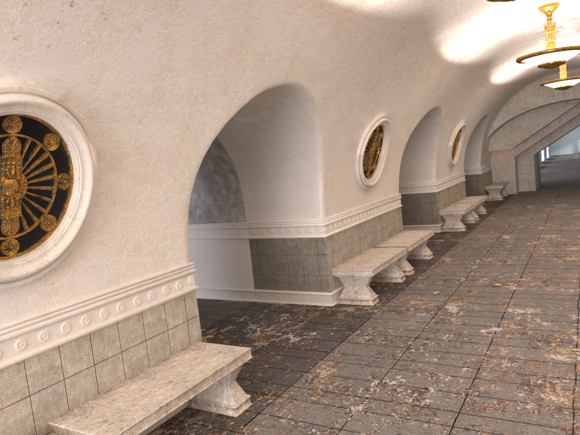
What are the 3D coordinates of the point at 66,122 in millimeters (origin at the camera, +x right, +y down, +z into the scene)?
(-1388, -593, 3119)

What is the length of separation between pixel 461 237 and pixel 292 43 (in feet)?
25.4

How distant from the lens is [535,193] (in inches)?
710

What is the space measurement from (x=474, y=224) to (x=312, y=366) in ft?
29.8

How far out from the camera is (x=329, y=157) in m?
6.84

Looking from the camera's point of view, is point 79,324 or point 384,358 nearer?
point 79,324

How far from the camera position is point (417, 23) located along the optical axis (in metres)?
6.37

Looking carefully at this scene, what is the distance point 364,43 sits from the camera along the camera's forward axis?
19.3 ft

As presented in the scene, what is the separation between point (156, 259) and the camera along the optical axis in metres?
4.21

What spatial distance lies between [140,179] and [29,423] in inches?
72.5

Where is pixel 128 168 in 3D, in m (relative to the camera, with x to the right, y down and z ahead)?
(-1.23, -0.37, 3.81)

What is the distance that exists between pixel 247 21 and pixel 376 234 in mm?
5220

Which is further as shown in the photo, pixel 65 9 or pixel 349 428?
pixel 349 428

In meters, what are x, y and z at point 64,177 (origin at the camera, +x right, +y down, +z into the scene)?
(-1.49, -0.27, 3.33)

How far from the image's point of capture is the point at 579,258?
8141mm

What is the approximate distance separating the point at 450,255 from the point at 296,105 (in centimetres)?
492

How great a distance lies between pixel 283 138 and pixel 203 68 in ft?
8.84

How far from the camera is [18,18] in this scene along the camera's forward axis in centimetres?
266

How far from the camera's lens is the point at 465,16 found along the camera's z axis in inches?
278

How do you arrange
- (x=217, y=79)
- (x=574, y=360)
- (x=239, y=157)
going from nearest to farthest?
(x=217, y=79), (x=574, y=360), (x=239, y=157)

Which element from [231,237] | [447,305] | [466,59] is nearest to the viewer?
[447,305]

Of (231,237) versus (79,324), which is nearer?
(79,324)

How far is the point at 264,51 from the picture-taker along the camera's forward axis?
178 inches
